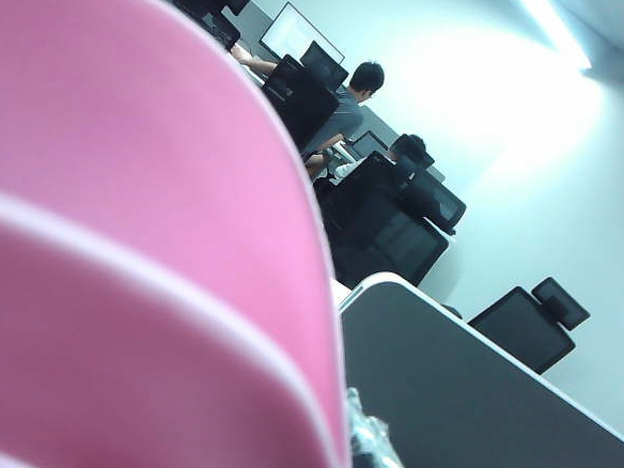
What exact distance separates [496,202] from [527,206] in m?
0.309

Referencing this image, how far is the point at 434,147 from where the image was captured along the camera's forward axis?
456.5 centimetres

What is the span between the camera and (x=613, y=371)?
9.521ft

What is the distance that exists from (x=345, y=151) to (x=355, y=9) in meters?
1.366

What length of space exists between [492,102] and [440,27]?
812 millimetres

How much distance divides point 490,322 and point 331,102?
1.601 metres

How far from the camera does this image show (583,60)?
415.2cm

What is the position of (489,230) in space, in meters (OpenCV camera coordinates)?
(1.499, -0.032, 4.113)

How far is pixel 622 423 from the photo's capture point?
2741 millimetres

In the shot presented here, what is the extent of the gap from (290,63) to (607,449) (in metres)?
2.713

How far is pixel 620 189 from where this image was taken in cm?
341.5

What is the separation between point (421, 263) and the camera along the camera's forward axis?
7.094 ft

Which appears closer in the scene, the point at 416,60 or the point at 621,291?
the point at 621,291

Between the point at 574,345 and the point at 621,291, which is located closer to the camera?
the point at 574,345

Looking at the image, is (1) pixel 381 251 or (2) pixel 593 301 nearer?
(1) pixel 381 251

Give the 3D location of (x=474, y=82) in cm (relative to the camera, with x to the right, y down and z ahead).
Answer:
(146.2, -135.8, 436.6)

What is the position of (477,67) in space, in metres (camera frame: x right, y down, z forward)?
(1.469, -1.480, 4.328)

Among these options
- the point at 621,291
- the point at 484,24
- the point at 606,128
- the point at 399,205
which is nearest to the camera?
the point at 399,205

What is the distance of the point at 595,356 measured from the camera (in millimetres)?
3018

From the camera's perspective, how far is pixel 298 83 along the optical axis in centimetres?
302.0

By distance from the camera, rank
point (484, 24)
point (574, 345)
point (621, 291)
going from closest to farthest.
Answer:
point (574, 345) < point (621, 291) < point (484, 24)

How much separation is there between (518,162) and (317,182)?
1834 mm

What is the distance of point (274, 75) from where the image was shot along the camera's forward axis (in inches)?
123.48
